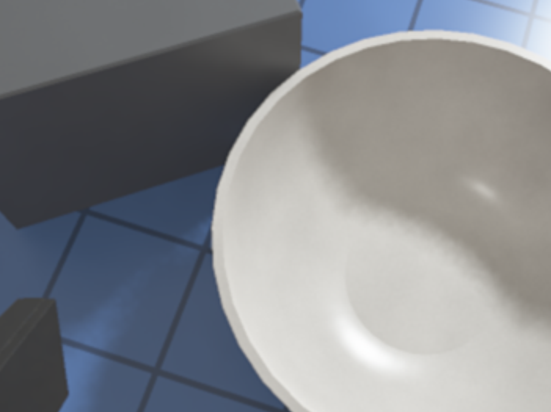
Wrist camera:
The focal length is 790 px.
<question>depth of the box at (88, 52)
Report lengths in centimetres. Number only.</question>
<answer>22</answer>
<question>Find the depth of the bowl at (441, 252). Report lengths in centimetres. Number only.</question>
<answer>28</answer>
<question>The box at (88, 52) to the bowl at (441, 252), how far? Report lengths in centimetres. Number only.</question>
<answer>14</answer>
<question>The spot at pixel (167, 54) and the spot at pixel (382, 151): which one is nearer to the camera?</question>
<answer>spot at pixel (167, 54)</answer>
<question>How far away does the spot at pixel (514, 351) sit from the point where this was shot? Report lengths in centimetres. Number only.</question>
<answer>26</answer>
